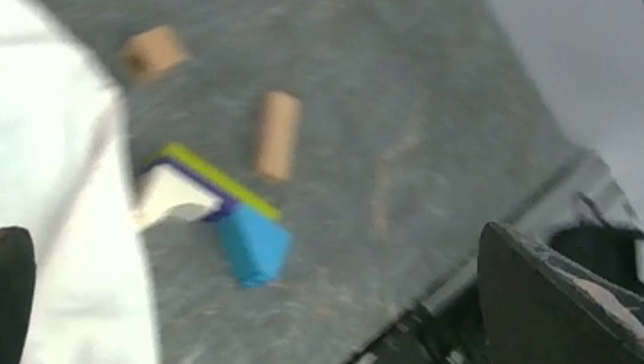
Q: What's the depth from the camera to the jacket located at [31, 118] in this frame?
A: The jacket located at [31, 118] lies at roughly 46 centimeters from the camera.
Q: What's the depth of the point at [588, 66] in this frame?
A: The point at [588, 66] lies at roughly 88 centimeters from the camera.
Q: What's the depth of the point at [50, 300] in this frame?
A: The point at [50, 300] lies at roughly 44 centimeters from the camera.
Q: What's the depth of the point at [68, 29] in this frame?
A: The point at [68, 29] lies at roughly 53 centimeters from the camera.
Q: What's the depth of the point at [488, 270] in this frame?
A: The point at [488, 270] lies at roughly 14 centimeters from the camera.
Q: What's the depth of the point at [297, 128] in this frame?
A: The point at [297, 128] lies at roughly 64 centimeters from the camera.
